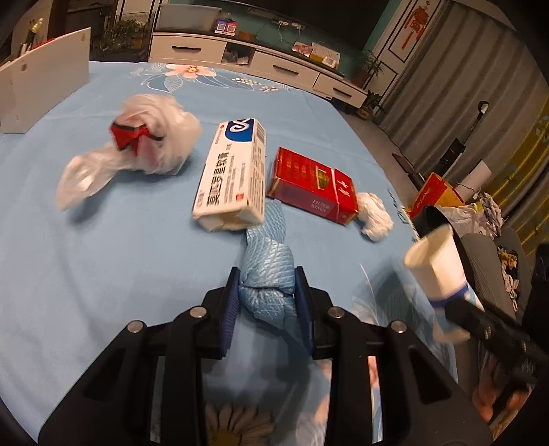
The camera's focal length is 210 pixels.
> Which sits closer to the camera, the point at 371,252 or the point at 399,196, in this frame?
the point at 371,252
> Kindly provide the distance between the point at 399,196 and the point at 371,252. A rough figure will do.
136 centimeters
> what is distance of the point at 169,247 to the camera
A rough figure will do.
13 centimeters
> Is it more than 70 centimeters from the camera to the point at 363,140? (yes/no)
yes
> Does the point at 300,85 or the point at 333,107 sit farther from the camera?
the point at 300,85
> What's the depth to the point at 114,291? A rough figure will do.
10 centimeters
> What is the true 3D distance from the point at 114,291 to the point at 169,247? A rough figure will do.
5 centimeters
